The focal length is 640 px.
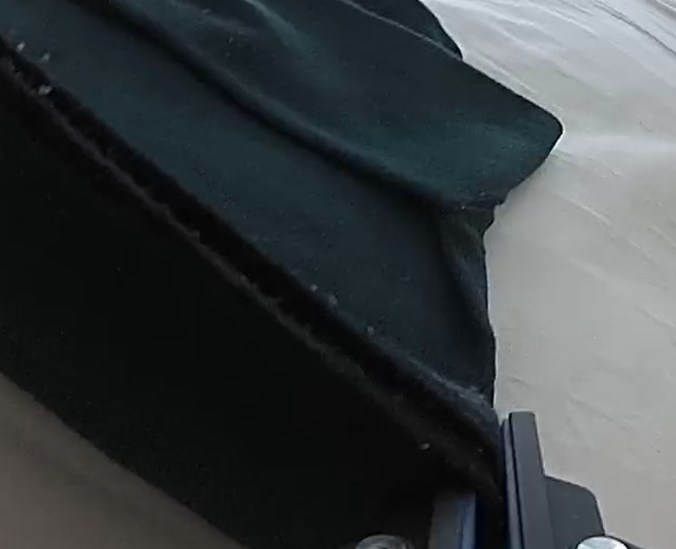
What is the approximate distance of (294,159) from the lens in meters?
0.336

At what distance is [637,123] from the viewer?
531 millimetres

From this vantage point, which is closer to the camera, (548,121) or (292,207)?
(292,207)

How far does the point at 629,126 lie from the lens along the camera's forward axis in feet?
1.704

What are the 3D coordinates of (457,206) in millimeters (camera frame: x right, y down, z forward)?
(64, -37, 340)

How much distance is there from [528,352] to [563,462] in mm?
62

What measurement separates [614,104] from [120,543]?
0.537 metres

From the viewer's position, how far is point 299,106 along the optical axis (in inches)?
14.31

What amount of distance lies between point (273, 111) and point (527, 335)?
18.3cm

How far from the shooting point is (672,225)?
43.9 centimetres

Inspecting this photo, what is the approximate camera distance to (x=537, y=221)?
0.380 m

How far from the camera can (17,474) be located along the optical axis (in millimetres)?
195

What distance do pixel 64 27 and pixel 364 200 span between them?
0.698 ft

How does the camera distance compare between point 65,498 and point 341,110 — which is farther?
point 341,110

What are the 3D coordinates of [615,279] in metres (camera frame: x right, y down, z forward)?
(0.174, 0.004, 0.374)

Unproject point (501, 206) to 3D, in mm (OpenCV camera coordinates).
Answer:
(98, -41, 375)

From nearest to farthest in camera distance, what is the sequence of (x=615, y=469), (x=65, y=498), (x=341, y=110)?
1. (x=65, y=498)
2. (x=615, y=469)
3. (x=341, y=110)

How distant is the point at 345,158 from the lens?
339 mm

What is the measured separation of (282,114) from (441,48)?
13.6 centimetres

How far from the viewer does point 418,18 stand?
44.9 centimetres

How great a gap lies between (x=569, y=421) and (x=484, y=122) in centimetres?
20.7

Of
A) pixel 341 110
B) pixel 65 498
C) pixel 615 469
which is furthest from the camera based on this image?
pixel 341 110

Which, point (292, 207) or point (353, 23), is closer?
point (292, 207)
